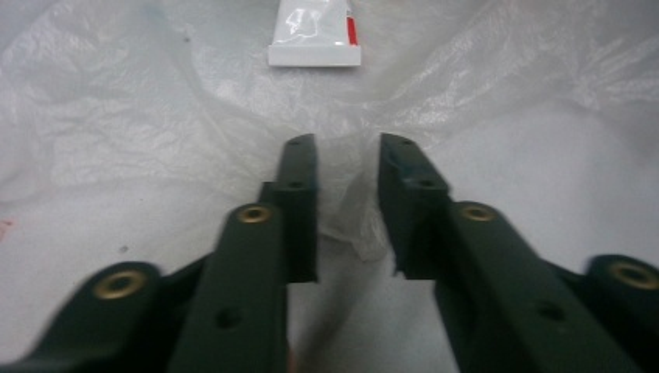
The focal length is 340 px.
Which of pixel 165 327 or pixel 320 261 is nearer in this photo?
pixel 165 327

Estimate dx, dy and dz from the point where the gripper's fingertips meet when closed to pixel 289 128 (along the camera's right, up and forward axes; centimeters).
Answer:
(-1.8, 1.6, 0.8)

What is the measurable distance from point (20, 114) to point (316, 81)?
0.10m

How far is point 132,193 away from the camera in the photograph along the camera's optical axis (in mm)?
104

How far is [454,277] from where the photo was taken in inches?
2.72

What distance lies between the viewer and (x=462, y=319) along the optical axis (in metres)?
0.07

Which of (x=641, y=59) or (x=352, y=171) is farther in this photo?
(x=641, y=59)

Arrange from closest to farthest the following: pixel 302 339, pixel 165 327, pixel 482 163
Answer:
pixel 165 327
pixel 302 339
pixel 482 163

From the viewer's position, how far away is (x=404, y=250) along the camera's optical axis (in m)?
0.08

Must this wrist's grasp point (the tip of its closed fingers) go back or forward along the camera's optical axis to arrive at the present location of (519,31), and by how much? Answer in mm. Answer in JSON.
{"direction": "forward", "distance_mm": 27}

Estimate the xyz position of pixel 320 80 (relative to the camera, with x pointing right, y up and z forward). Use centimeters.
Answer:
(-0.3, 3.9, 12.4)

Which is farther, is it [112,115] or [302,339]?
[112,115]

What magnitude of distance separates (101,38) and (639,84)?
0.20m

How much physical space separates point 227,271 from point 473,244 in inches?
1.82

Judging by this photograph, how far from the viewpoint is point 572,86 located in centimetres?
12.5

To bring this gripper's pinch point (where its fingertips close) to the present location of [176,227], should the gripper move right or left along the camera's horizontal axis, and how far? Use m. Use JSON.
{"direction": "left", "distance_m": 0.050}

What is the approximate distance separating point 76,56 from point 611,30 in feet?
0.68

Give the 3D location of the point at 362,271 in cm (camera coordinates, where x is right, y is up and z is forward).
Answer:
(0.9, -2.4, 9.7)

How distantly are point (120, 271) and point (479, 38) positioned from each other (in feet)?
0.47

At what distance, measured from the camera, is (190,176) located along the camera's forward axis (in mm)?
107

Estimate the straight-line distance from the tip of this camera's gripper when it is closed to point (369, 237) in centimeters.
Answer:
2.2

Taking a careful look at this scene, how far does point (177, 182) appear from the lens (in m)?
0.11

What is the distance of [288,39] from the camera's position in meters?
0.12

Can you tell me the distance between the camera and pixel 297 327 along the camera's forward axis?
90mm

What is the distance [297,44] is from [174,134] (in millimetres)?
54

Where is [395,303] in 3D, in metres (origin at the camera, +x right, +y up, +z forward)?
(0.018, -0.032, 0.094)

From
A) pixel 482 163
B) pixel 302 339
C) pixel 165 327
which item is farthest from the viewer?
pixel 482 163
